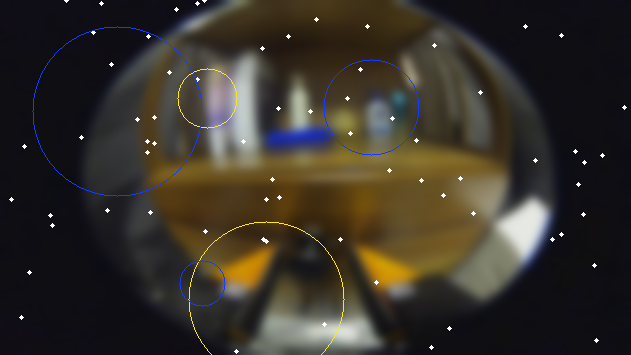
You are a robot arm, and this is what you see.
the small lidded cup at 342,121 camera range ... 35.5 centimetres
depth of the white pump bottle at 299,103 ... 33.5 centimetres
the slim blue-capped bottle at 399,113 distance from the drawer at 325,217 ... 37.1 centimetres
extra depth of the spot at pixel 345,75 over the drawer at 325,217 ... 24.0 centimetres
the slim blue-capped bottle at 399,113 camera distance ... 34.0 centimetres
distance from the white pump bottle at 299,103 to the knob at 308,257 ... 36.2 centimetres
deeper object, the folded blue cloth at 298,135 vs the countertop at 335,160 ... the folded blue cloth
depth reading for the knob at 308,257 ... 11.0 centimetres
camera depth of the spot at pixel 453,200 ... 12.6 centimetres
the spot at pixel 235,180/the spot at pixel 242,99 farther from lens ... the spot at pixel 242,99
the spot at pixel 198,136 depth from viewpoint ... 27.5 centimetres
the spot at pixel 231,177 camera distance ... 13.7 centimetres
